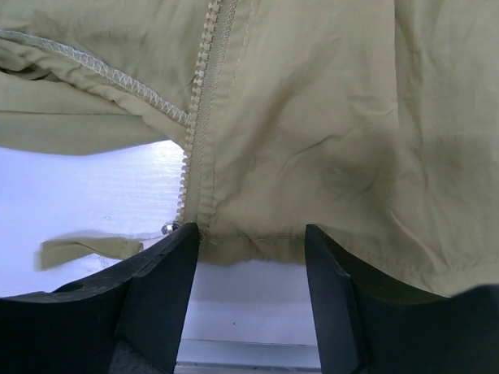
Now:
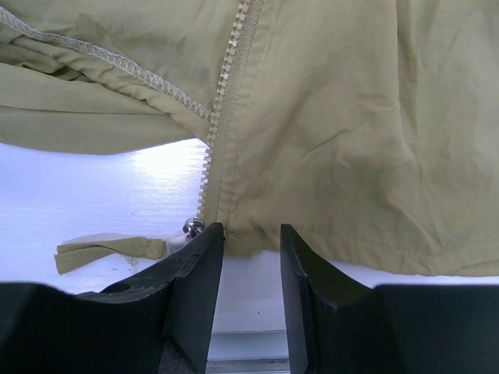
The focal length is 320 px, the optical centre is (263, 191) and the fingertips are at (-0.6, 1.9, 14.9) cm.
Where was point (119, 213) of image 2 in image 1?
[96, 214]
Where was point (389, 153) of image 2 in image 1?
[384, 162]
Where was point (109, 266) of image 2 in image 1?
[85, 266]
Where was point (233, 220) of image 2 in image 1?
[214, 225]
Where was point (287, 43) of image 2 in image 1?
[266, 36]
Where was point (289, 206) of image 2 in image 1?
[276, 212]
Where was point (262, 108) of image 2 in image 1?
[241, 109]
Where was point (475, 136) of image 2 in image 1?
[491, 143]
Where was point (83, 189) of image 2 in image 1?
[59, 189]
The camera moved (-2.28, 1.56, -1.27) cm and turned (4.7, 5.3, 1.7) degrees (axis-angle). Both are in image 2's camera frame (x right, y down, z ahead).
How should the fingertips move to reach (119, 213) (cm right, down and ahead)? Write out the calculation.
In image 1: (96, 214)
Lens distortion: small
With the camera's turn undone = (96, 214) rotated by (-4.7, -5.3, -1.7) degrees = (56, 248)
Parallax in x = 56 − 119 = -63 px
Pixels from centre = 56 − 263 = -207 px
Depth = (focal length × move right − pixels from centre × move ahead) / parallax = (320 × (-2.28) − (-207) × (-1.27)) / (-63) = (-729.6 − 262.89) / (-63) = -992.49 / (-63) = 15.8 cm
Right of the camera = (x − centre x) × depth / focal length = (119 − 263) × 15.8 / 320 = -7.1 cm
Down from the camera = (y − centre y) × depth / focal length = (213 − 191) × 15.8 / 320 = 1.1 cm
Offset = (right, down, depth) − fingertips = (-7.1, 1.1, 15.8) − (-0.6, 1.9, 14.9) = (-6.5, -0.8, 0.9) cm
Is that point where the fingertips would close? no
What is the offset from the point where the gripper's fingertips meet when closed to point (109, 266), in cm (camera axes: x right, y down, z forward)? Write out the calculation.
In image 1: (85, 266)
Lens distortion: small
With the camera's turn undone = (85, 266) rotated by (-4.7, -5.3, -1.7) degrees = (42, 306)
Parallax in x = 42 − 109 = -67 px
Pixels from centre = 42 − 263 = -221 px
Depth = (focal length × move right − pixels from centre × move ahead) / parallax = (320 × (-2.28) − (-221) × (-1.27)) / (-67) = (-729.6 − 280.67) / (-67) = -1010.27 / (-67) = 15.1 cm
Right of the camera = (x − centre x) × depth / focal length = (109 − 263) × 15.1 / 320 = -7.3 cm
Down from the camera = (y − centre y) × depth / focal length = (266 − 191) × 15.1 / 320 = 3.5 cm
Offset = (right, down, depth) − fingertips = (-7.3, 3.5, 15.1) − (-0.6, 1.9, 14.9) = (-6.7, 1.6, 0.2) cm
Is that point where the fingertips would close? no
